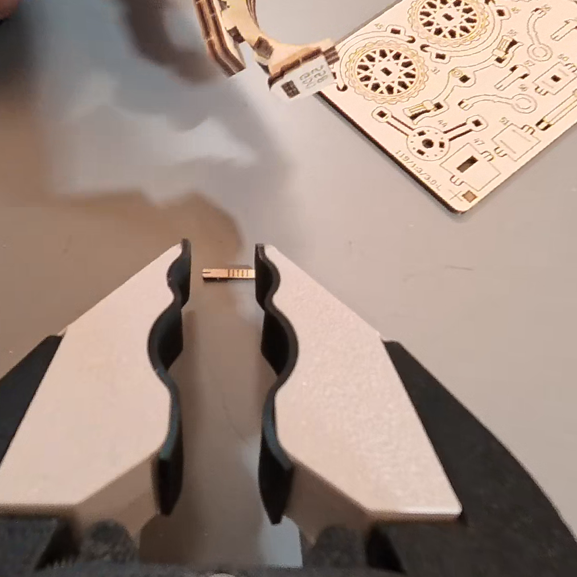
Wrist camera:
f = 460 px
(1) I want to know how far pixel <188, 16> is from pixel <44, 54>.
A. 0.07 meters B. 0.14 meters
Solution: A
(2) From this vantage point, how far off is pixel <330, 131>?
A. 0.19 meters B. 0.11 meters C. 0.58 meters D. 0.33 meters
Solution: A
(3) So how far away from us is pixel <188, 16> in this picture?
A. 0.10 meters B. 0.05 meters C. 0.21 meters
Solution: C
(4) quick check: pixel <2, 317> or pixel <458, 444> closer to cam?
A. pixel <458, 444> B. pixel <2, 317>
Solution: A
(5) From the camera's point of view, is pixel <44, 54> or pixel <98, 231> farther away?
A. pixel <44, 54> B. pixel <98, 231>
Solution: A
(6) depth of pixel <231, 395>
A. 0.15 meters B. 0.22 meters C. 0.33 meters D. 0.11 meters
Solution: A
